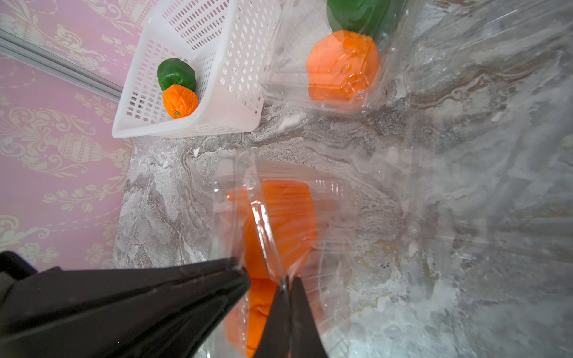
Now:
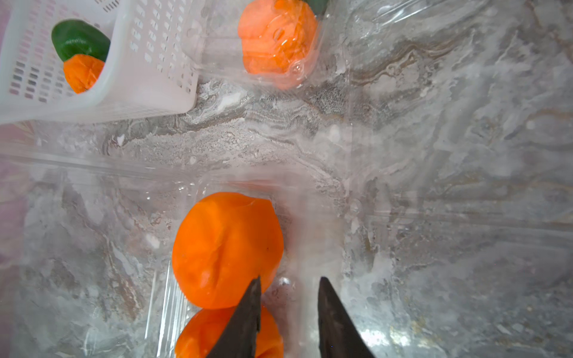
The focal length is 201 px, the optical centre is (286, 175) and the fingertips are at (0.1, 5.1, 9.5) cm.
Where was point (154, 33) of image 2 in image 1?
[236, 69]
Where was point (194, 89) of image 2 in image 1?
[260, 111]
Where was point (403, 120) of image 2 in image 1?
[471, 144]
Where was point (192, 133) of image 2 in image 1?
[255, 149]
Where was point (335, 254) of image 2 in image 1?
[389, 275]
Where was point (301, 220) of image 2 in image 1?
[354, 237]
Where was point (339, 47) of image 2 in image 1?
[400, 72]
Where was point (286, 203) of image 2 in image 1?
[338, 219]
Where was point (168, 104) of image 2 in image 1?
[239, 124]
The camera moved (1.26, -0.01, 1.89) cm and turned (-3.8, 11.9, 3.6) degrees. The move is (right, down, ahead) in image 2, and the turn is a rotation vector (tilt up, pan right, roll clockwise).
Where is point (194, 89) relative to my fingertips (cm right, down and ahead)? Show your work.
Match in image 1: (260, 111)
Lens distortion: small
Without the rotation = (260, 111) rotated by (3.8, -11.9, -3.6) degrees = (210, 95)
Disparity in x = 210 - 194 = 16 px
Pixels from centre = 210 - 286 = -76 px
Depth = (focal length · move right - pixels from centre · move ahead) / disparity = (201 · 1.26 - (-76) · 1.89) / 16 = (253.26 - (-143.64)) / 16 = 396.9 / 16 = 24.8 cm
Right of the camera ≈ -11.4 cm
Down from the camera ≈ -10.0 cm
From the fingertips = (right, down, depth) - fingertips = (-11.4, -10.0, 24.8) - (0.1, 5.1, 9.5) = (-11.5, -15.1, 15.3) cm
Between the fingers? no
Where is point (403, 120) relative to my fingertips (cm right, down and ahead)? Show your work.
Match in image 1: (471, 144)
Lens distortion: small
Without the rotation = (471, 144) rotated by (3.8, -11.9, -3.6) degrees = (405, 127)
Disparity in y = 127 - 120 = 7 px, too small to triangulate
Depth by eye ≈ 15.8 cm
Right of the camera ≈ 9.2 cm
Down from the camera ≈ -4.1 cm
From the fingertips = (right, down, depth) - fingertips = (9.2, -4.1, 15.8) - (0.1, 5.1, 9.5) = (9.1, -9.2, 6.3) cm
Between the fingers? no
